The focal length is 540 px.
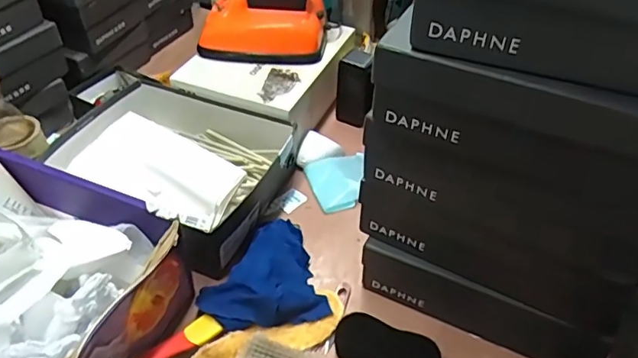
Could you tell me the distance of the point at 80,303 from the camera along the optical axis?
54.1cm

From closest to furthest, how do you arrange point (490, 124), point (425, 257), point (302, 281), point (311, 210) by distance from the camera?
point (490, 124) → point (425, 257) → point (302, 281) → point (311, 210)

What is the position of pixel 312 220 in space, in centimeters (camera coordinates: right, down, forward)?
(-1.0, 6.2, 80.7)

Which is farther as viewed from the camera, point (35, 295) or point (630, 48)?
point (35, 295)

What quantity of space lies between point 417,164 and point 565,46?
7.22 inches

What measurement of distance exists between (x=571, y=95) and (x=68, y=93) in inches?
31.78

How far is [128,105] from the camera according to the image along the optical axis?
34.77 inches

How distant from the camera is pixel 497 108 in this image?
444 mm

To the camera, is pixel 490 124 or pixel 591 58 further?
pixel 490 124

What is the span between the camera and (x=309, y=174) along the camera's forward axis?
869 mm

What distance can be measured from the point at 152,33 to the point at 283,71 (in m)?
0.366

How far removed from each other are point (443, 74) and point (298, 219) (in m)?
0.407

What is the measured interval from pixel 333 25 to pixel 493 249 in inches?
21.81

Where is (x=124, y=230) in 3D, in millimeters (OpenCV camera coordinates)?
(-230, 61, 636)

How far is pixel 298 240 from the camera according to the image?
2.471ft

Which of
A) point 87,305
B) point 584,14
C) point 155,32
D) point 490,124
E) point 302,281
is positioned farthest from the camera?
point 155,32

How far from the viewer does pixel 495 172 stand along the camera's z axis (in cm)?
49.8

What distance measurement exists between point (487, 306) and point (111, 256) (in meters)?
0.436

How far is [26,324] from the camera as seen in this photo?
1.879 ft

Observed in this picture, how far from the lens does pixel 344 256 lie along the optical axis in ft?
2.511

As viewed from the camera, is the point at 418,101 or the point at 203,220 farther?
the point at 203,220

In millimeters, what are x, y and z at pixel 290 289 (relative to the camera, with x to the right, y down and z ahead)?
(-36, 140, 679)

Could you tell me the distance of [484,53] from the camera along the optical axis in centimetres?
43.5
